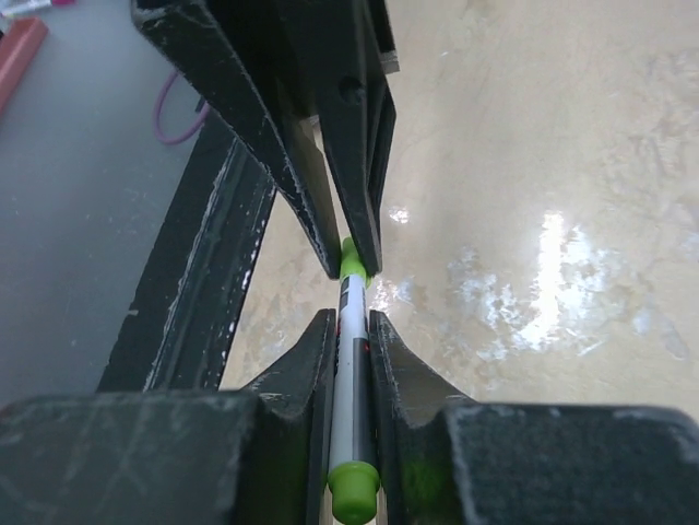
closest between point (x=386, y=195) and point (x=433, y=331) = point (x=433, y=331)
foreground pick, point (x=328, y=199) vs point (x=613, y=166) = point (x=328, y=199)
camera-nearest of point (x=66, y=202) and point (x=613, y=92) = point (x=613, y=92)
sensor-to-point (x=222, y=311) distance (millimeters) = 378
straight-line distance point (x=386, y=195) to point (x=613, y=92) (millimeters) = 217
Distance (point (x=328, y=199), point (x=433, y=331)) (millimeters) = 171
